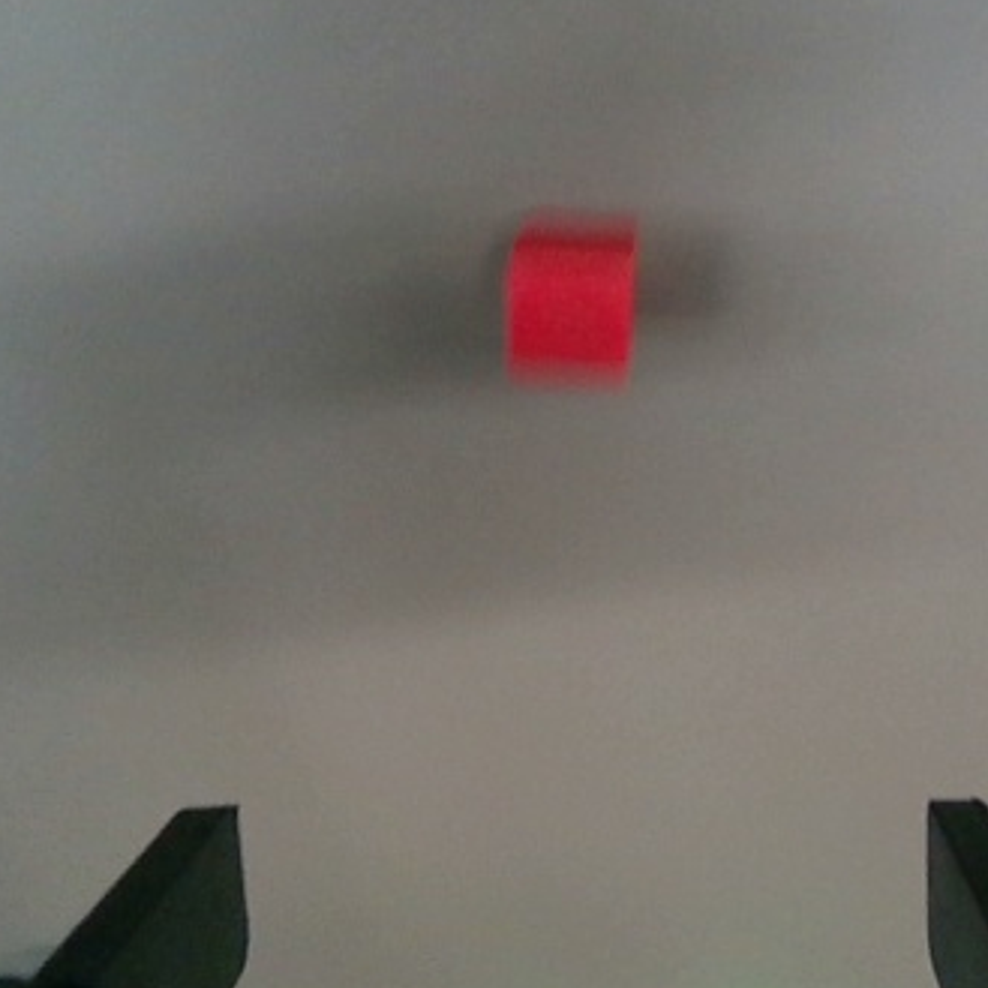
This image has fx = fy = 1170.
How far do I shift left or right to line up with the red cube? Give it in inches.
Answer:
0.5 in left
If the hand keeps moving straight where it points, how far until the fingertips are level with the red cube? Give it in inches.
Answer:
6.7 in
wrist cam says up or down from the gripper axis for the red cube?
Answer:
up
